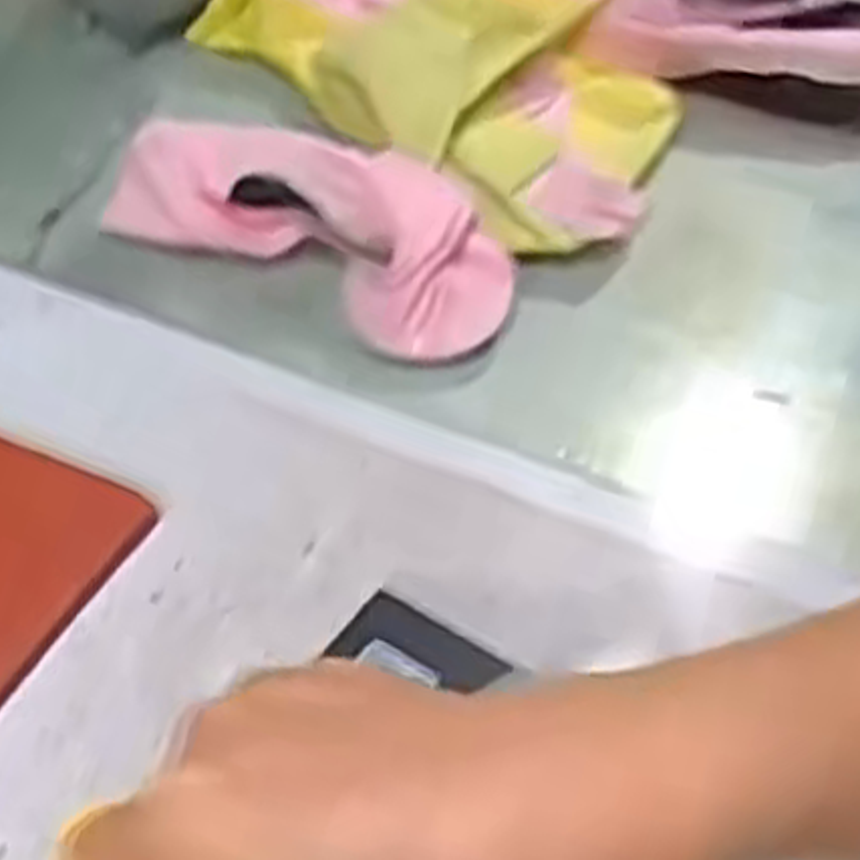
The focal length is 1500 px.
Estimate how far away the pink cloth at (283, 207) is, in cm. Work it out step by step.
Opposite edges: (131, 139), (512, 308)
Actual span ≈ 12.3 cm
Apparent span = √((512 − 131)² + (308 − 139)²) = 417 px
Depth = focal length × actual span / apparent span = 1500 × 12.3 / 417 = 44.2 cm
